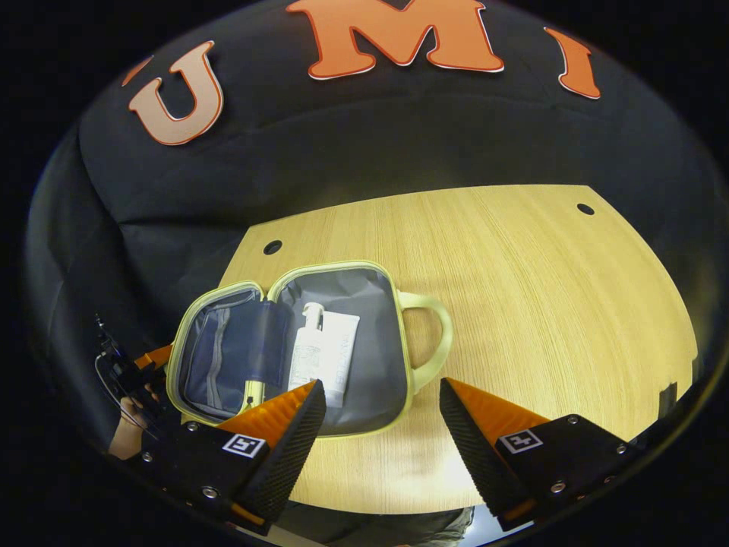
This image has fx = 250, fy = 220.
1. From where the camera stands, is the surface at (199, 218) or the surface at (448, 160) closer?
surface at (448, 160)
2. Estimate the camera's range to the surface at (358, 190). (in millimetres) Roughly is fine. Leave out the unit.
581
3. Order the surface at (200, 287) and the surface at (445, 185) by distance to the camera: which is closest?
surface at (445, 185)
4. Please determine how far apart the surface at (314, 306) and the surface at (448, 160) are. (in millimetres) Roughly is fine. Leave out the unit.
469
5. Distance from camera: which is greater, the surface at (476, 167) or the surface at (314, 306)?
surface at (476, 167)
6. Distance of the surface at (476, 167) relative to the surface at (200, 287) (millimetres)? Roughly is fine. Leave out the unit.
918
7. How far apart are the surface at (445, 185) and the surface at (358, 190) in real space, point to point (millimetres)? Roughly is fine. Leave out the unit.
224
